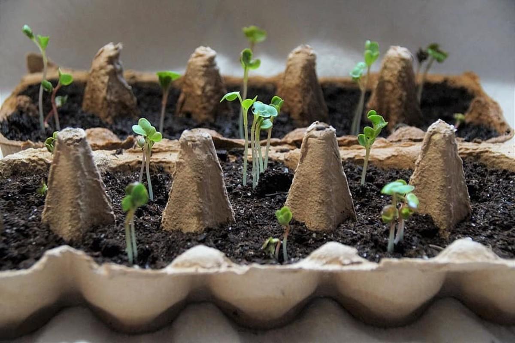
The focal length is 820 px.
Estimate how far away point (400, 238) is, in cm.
28.5
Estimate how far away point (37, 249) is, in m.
0.277
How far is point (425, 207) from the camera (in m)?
0.298
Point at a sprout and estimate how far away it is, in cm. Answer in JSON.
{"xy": [42, 49], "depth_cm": 37.2}
